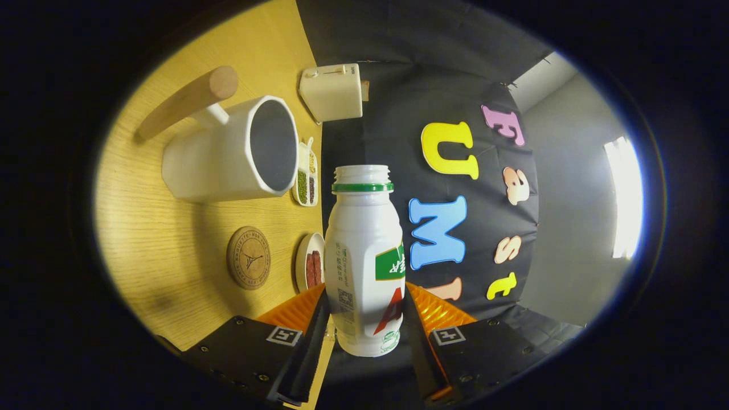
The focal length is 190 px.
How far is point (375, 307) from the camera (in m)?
0.102
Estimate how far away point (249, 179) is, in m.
0.079
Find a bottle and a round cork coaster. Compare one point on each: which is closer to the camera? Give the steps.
Bottle: pixel (363, 238), depth ≈ 9.7 cm
Round cork coaster: pixel (249, 252), depth ≈ 18.5 cm
Compare the depths: 9.7 < 18.5
Answer: bottle
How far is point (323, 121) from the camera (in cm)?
52.5
